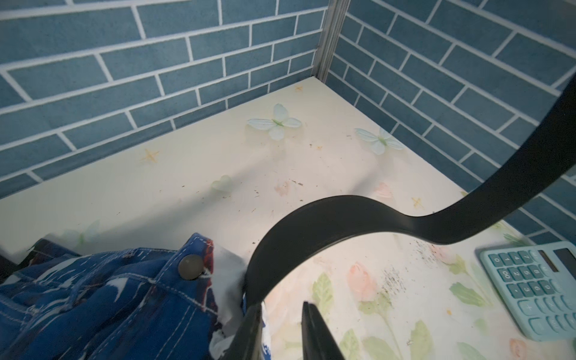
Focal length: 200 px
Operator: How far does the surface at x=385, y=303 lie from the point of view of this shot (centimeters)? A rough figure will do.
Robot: 28cm
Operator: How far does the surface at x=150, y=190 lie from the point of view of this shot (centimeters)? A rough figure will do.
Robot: 31cm
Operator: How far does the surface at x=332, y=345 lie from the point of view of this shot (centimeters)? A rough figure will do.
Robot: 6cm
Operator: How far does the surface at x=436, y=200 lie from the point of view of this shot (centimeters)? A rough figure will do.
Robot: 38cm
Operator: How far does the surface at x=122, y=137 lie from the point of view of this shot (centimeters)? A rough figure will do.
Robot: 34cm
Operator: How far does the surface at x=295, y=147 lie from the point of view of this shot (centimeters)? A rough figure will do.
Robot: 39cm
